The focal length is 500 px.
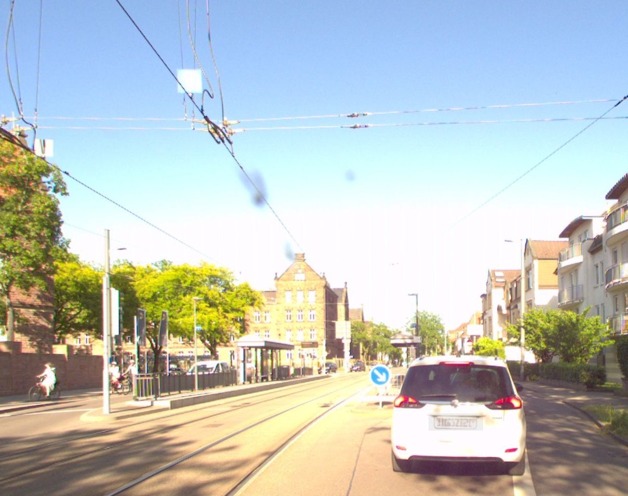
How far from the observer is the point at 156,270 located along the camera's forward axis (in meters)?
64.5

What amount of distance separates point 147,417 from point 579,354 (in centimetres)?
2292

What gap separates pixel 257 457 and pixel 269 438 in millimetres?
2197

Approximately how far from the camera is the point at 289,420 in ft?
43.8

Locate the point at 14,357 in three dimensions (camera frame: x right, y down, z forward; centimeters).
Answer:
(-1445, 569, 2843)

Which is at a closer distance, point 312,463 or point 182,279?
point 312,463

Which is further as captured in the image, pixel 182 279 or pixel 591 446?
pixel 182 279

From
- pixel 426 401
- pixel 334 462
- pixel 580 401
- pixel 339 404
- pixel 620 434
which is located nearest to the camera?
pixel 426 401

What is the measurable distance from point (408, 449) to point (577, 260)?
105ft

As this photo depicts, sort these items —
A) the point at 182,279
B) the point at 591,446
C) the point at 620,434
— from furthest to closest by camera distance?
the point at 182,279 → the point at 620,434 → the point at 591,446

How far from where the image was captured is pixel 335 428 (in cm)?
1130

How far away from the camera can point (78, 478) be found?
7425 mm

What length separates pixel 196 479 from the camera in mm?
6894

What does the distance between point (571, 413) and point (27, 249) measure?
41.6 meters

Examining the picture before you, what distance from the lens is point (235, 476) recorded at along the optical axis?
6832mm

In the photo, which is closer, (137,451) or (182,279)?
(137,451)

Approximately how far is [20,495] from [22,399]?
21.6 m

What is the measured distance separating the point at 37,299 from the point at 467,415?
1709 inches

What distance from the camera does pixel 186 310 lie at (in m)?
56.1

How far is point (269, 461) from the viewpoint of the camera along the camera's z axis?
771 centimetres

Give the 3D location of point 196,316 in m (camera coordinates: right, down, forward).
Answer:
(-11.30, 7.14, 54.75)

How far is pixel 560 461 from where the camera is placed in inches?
261

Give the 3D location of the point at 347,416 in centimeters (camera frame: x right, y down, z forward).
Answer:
(95, 471, 1395)
